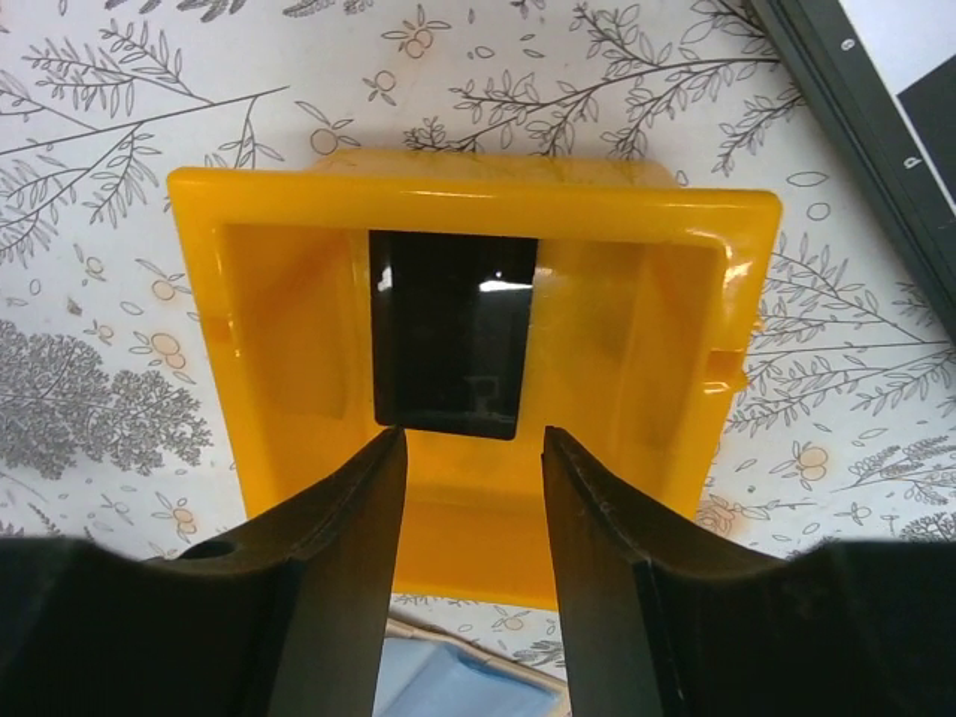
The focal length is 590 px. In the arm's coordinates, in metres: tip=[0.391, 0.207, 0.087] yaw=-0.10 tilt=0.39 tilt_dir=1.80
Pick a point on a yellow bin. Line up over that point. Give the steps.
Yellow bin: at (652, 268)
Where the gripper would land: (497, 339)
Offset right in the picture ≈ 0.047 m
Offset up in the picture ≈ 0.029 m
Picture right, in the arm's axes = (cos(yaw), sin(yaw)) = (cos(-0.10), sin(-0.10)) = (0.995, -0.100)
Picture up, in the arm's axes = (-sin(yaw), cos(yaw)) = (0.100, 0.995)
Move = offset right × picture right + offset up × picture up = 0.047 × (0.995, -0.100) + 0.029 × (0.100, 0.995) = (0.050, 0.024) m
New position = tip + move = (0.391, 0.207) + (0.050, 0.024) = (0.441, 0.231) m
Distance to move = √(0.050² + 0.024²) = 0.055 m
Lined up before moving (within 0.02 m)? 0.055 ≥ 0.02, so no
